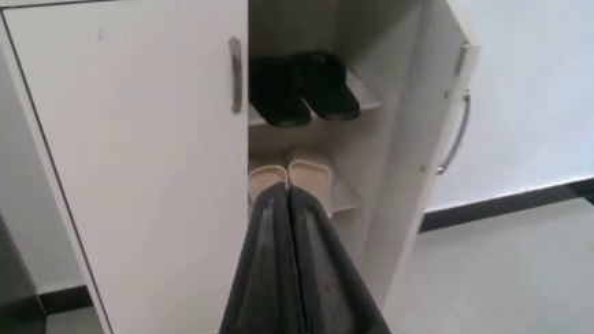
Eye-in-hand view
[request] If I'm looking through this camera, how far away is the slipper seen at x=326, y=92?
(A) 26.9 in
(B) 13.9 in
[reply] (A)
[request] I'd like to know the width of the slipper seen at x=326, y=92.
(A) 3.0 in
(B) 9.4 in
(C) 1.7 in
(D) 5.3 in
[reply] (A)
